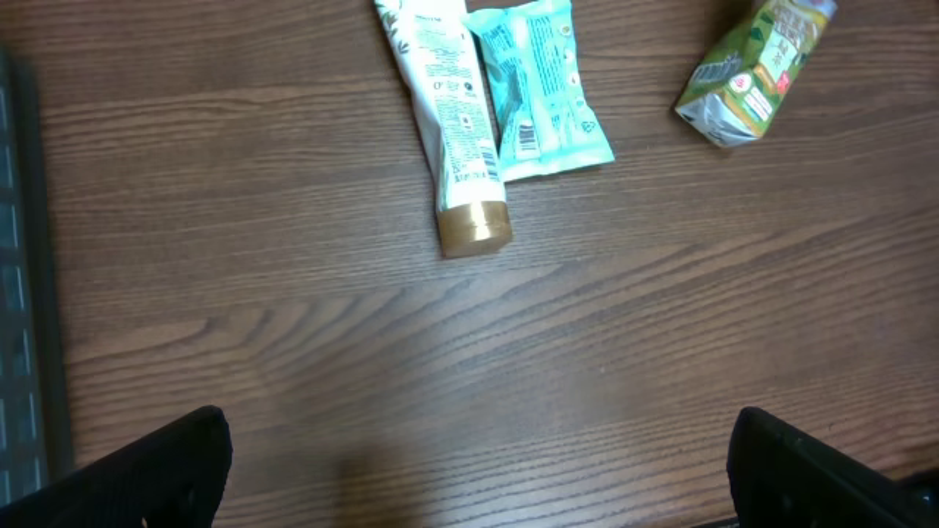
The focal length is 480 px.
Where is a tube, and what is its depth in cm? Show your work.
Location: (429, 35)
Endpoints: (420, 129), (487, 114)
Span in pixels = √((487 - 420)² + (129 - 114)²) = 69 px
True span ≈ 4.8 cm
Distance = focal length × true span / span in pixels = 480 × 4.8 / 69 = 33.4 cm
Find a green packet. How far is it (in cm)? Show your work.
Location: (744, 75)
Endpoints: (721, 42), (791, 82)
Span in pixels = √((791 - 721)² + (82 - 42)²) = 81 px
True span ≈ 5.9 cm
Distance = focal length × true span / span in pixels = 480 × 5.9 / 81 = 35.0 cm
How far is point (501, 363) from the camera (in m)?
0.344
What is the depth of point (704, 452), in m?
0.353
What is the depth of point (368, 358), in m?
0.334
